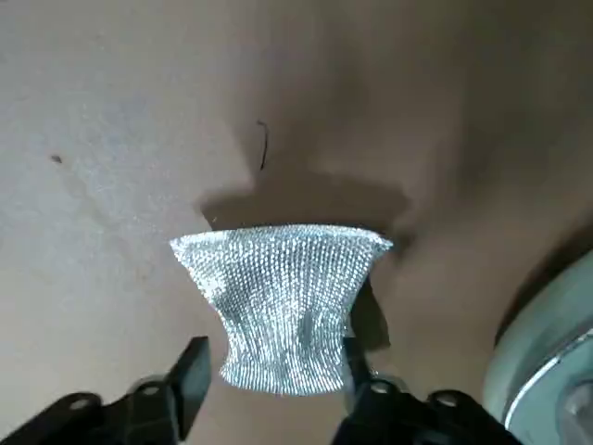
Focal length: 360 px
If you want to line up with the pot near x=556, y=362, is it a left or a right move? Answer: right
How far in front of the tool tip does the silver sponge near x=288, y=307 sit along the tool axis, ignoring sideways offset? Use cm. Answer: 1.1cm
